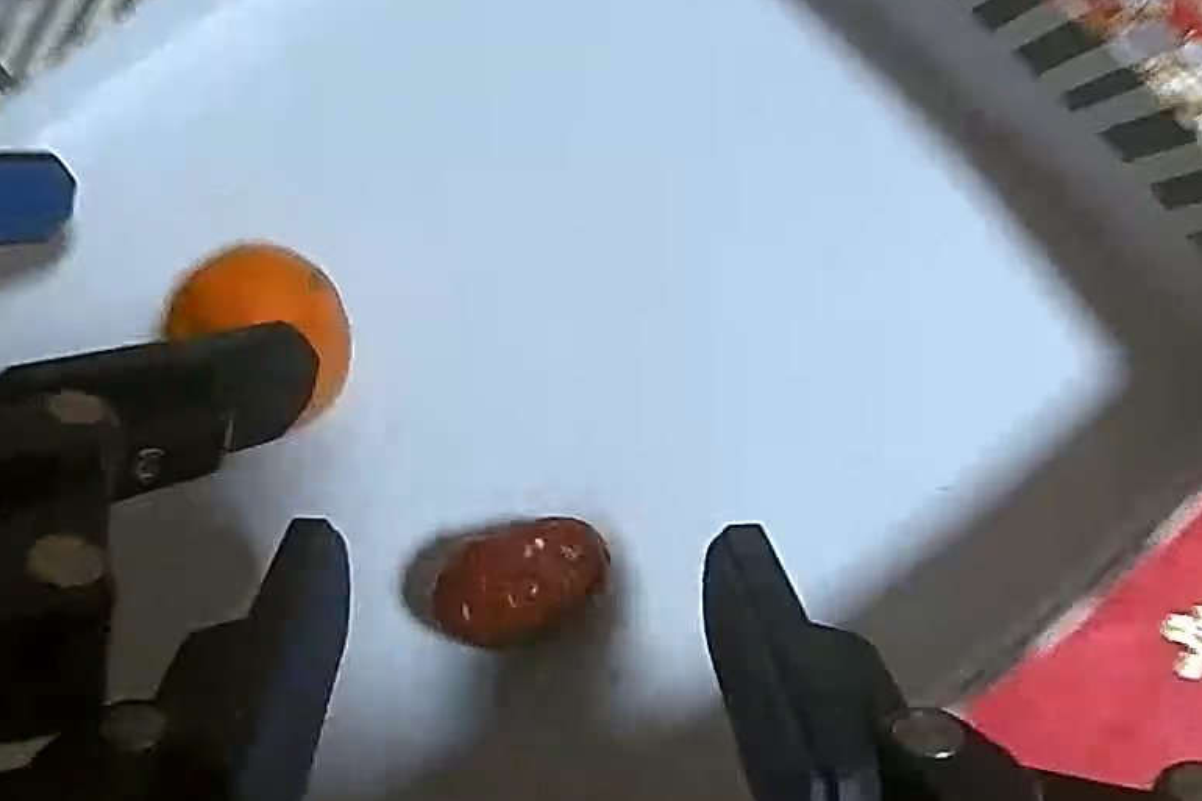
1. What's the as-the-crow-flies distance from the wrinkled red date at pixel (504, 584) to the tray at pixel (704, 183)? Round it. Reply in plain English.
I'd say 0.08 meters.
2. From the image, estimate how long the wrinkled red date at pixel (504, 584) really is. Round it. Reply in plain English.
It comes to about 0.03 meters.
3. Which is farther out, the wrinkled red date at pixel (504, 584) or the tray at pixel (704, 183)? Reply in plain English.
I'd go with the tray.
